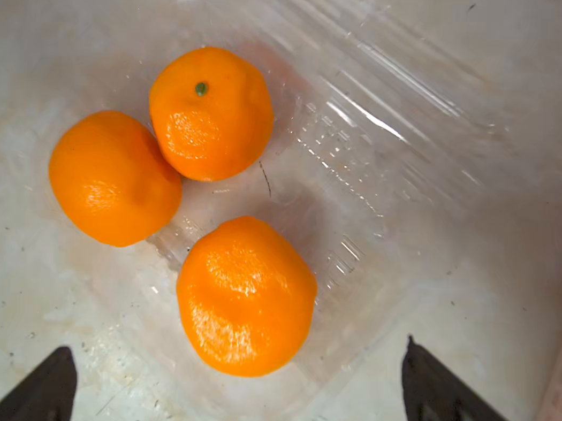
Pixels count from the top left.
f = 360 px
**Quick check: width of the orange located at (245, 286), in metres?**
0.069 metres.

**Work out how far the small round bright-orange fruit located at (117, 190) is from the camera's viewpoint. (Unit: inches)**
7.7 inches.

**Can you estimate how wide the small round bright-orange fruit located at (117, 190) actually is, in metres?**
0.062 metres.

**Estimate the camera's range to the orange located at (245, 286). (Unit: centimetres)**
18.0 centimetres.

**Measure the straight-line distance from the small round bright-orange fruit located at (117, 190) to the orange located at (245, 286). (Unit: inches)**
3.3 inches.

